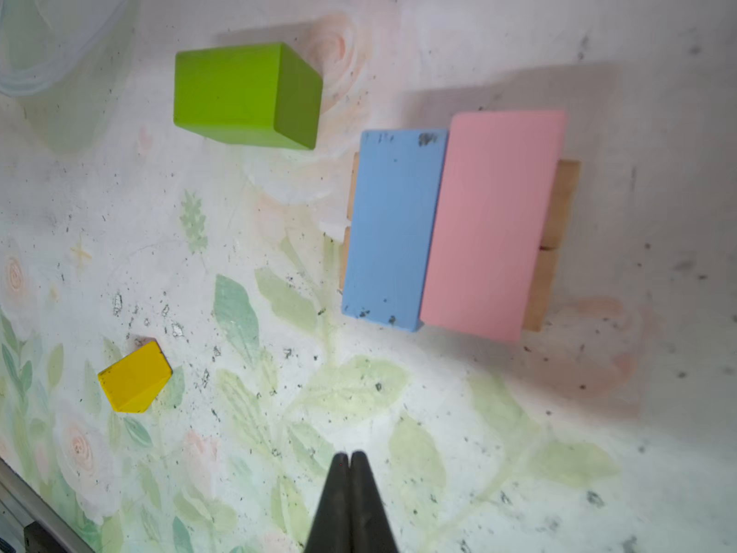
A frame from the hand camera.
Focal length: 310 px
camera to the spot at pixel (x=357, y=455) distance pls

That's 0.088 meters.

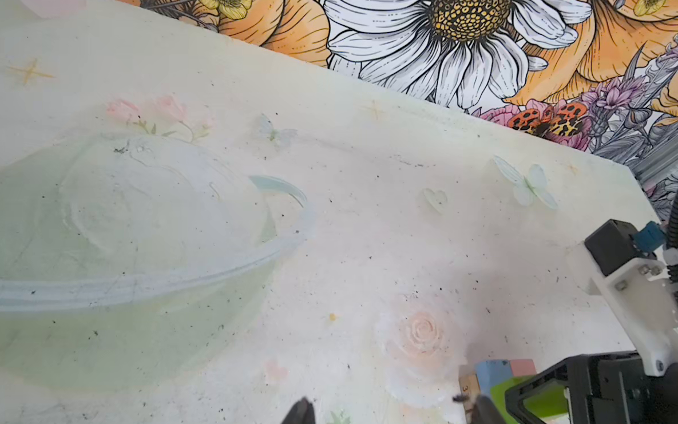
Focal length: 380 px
camera to the spot at pixel (x=577, y=70) distance pls

That's 0.536 meters.

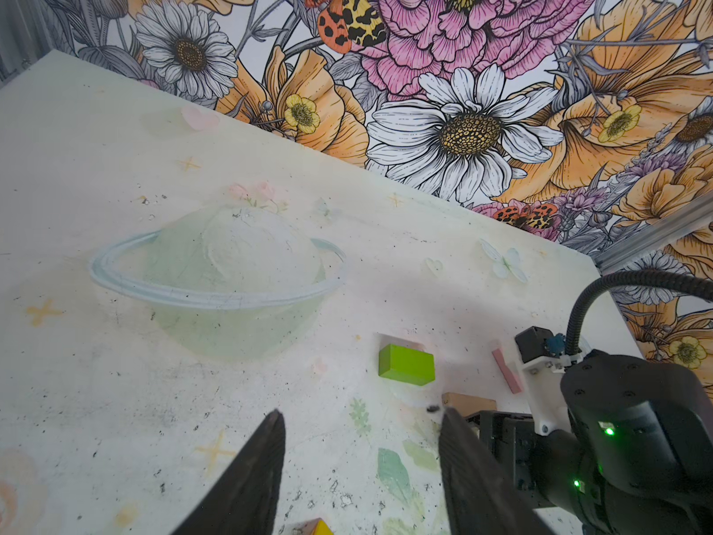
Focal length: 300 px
camera to the spot at pixel (x=650, y=75) distance pls

That's 0.435 meters.

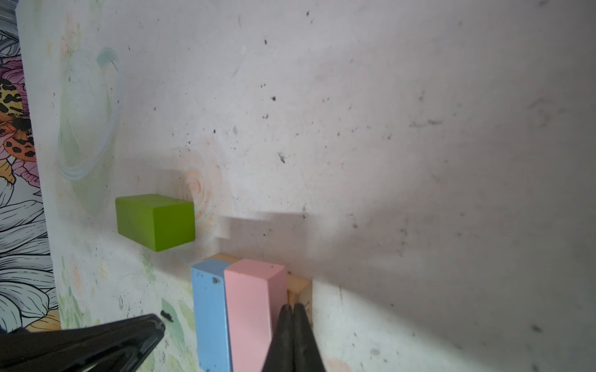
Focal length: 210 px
camera to the spot at pixel (x=504, y=37) distance pls

That's 0.067 meters.

